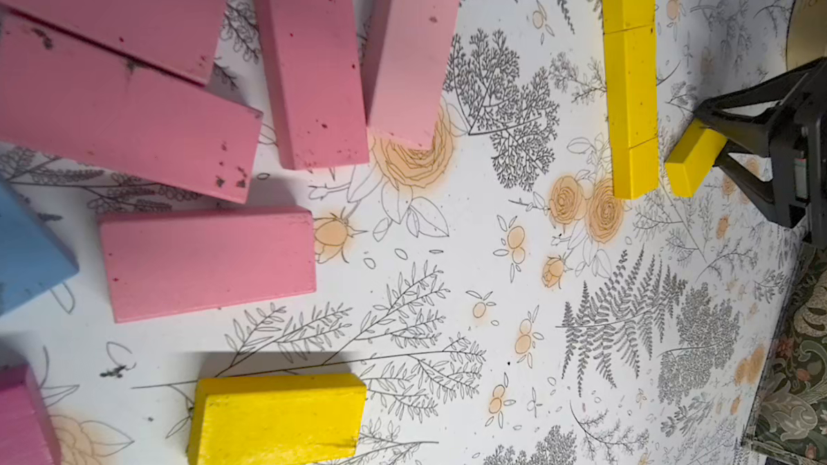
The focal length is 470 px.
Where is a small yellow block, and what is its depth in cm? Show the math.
Position in the image: (690, 161)
Edge pixels: (672, 189), (710, 129)
Size in the image = sqrt((710 - 672)^2 + (189 - 129)^2) = 71 px
True size ≈ 4.8 cm
Distance from the camera = focal length * true size / size in the image = 470 * 4.8 / 71 = 31.8 cm
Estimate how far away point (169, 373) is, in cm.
16.1
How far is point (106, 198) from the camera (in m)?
0.140
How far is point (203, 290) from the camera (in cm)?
14.9
